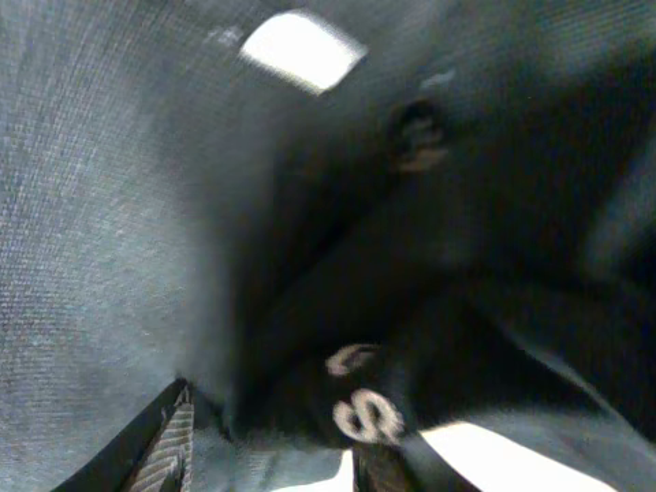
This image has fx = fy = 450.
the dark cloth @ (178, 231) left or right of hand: left
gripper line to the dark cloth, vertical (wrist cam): 3.0 cm up
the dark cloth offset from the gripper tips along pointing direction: 2.3 cm
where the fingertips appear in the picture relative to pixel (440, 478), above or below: above
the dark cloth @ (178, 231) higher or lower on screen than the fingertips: higher
